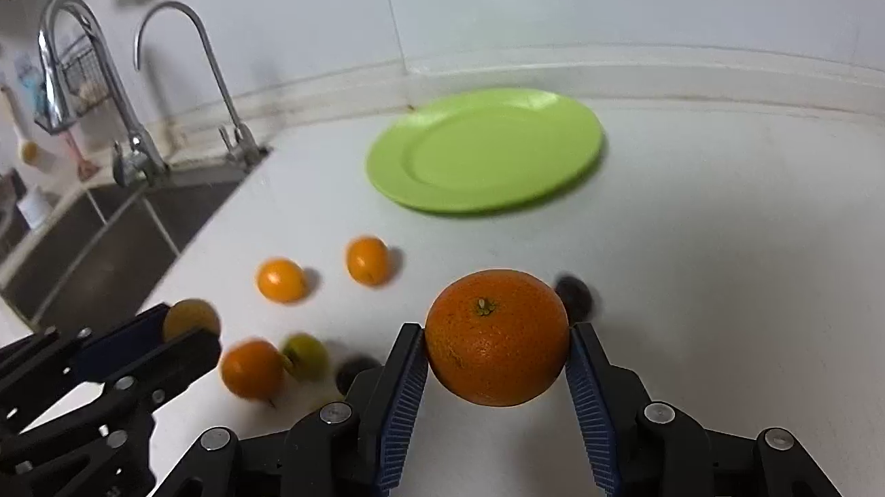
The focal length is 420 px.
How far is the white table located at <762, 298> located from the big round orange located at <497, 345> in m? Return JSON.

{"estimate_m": 0.21}

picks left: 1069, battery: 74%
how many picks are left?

1069 picks

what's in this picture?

A gripper holds an orange over a white countertop with small round fruits, a green plate and a sink with two taps at the left.

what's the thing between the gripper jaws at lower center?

an orange

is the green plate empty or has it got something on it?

empty

